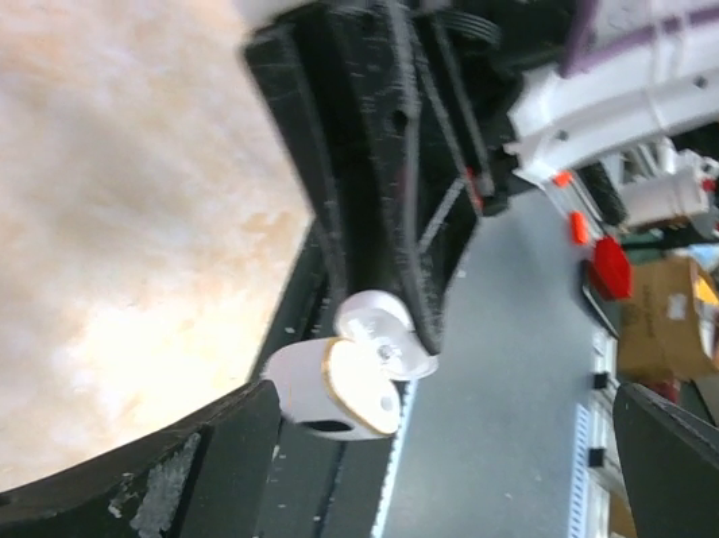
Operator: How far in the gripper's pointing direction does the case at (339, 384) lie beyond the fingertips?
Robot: Roughly 22 millimeters.
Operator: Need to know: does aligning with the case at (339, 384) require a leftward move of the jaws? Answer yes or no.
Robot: Yes.
